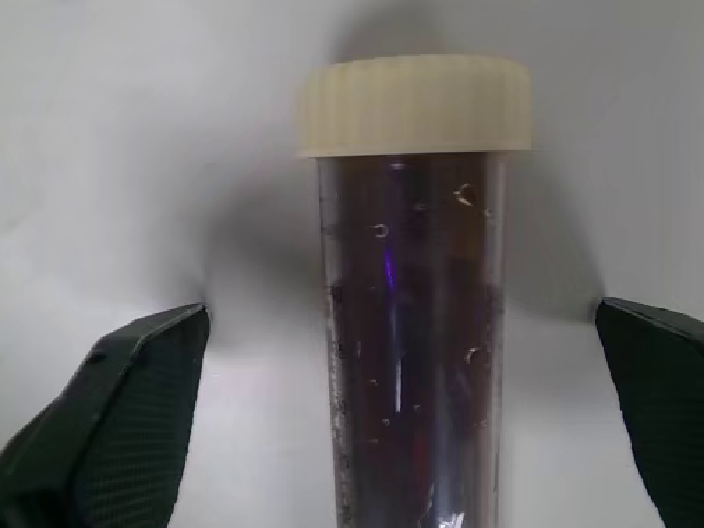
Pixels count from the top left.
- is the camera less than 200 mm away from the point at 424,286
(a) Yes
(b) No
- a
- In this picture, how far from the camera is the point at 115,382?
(a) 42 mm
(b) 65 mm
- b
- If you measured from the camera, would the point at 294,119 or the point at 89,392 be closer?
(a) the point at 89,392
(b) the point at 294,119
- a
- Of the point at 572,192 and the point at 668,381, which is a longer way from the camera?
(a) the point at 668,381
(b) the point at 572,192
- b
- Please tell me the depth of the point at 483,322 as seen from the camera.
(a) 178 mm
(b) 120 mm
(c) 81 mm
- c
